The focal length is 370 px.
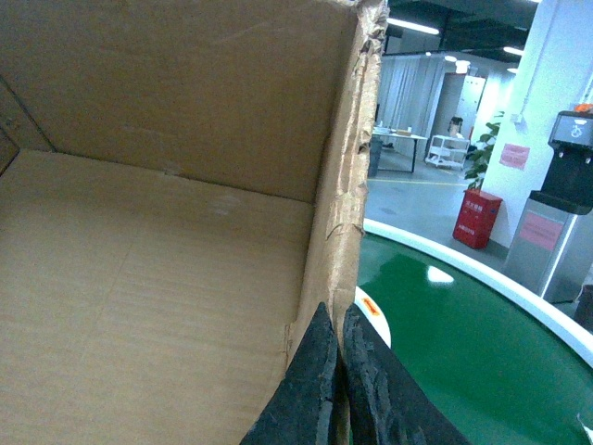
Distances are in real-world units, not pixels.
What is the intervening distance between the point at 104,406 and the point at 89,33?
0.238 meters

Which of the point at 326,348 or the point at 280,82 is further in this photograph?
the point at 280,82

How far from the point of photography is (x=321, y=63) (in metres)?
0.216

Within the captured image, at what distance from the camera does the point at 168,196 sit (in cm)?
33.6

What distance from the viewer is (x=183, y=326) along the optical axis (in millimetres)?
279

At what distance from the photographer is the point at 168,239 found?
0.316 metres

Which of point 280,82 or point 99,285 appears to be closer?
point 280,82

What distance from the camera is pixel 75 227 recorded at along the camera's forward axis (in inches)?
12.32

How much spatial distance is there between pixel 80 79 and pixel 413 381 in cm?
29.6

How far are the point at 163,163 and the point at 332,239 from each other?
0.261m

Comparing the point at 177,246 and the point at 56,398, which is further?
the point at 177,246

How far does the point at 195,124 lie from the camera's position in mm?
282

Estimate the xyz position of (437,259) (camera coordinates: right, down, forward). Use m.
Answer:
(0.486, 0.108, 1.332)

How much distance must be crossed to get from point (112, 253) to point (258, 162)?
14.0 centimetres

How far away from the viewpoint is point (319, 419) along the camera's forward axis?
63mm

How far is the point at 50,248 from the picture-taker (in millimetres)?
299

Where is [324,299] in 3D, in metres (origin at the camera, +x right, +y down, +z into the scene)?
(0.006, 0.019, 0.099)
